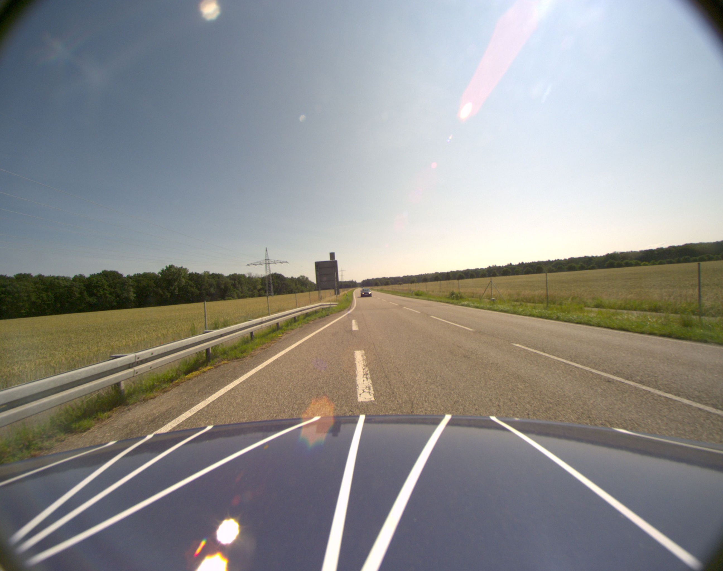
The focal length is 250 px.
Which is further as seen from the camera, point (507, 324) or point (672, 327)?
point (507, 324)

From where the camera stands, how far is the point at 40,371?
8.59m

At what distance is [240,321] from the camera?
22.5 meters

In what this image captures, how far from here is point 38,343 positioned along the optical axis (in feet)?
58.8

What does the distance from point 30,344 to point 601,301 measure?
38.1m

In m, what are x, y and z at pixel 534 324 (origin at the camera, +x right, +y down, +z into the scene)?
(7.34, 1.57, 10.88)

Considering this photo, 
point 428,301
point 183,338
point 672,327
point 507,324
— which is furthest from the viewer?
point 428,301

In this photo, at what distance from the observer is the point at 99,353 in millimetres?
10243

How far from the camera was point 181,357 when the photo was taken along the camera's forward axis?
4.24 metres

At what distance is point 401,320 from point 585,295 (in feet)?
53.6

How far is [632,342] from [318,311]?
13.6 m

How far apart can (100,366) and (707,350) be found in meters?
19.3

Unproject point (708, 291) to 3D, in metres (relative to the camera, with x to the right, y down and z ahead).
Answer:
(21.48, 0.17, 15.79)

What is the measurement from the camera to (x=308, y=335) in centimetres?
916

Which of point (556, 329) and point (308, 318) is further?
point (308, 318)

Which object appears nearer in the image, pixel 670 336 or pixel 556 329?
pixel 670 336

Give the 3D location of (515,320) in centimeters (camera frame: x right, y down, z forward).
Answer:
(735, 155, 1223)

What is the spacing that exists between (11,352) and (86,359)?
11918 millimetres

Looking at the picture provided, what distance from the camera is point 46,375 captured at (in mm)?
8878

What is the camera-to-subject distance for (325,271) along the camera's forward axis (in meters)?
29.7

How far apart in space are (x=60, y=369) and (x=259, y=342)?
25.6 ft

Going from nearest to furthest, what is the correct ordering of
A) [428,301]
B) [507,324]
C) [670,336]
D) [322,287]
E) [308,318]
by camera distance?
[670,336]
[507,324]
[308,318]
[428,301]
[322,287]

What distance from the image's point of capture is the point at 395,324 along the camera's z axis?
1265 centimetres
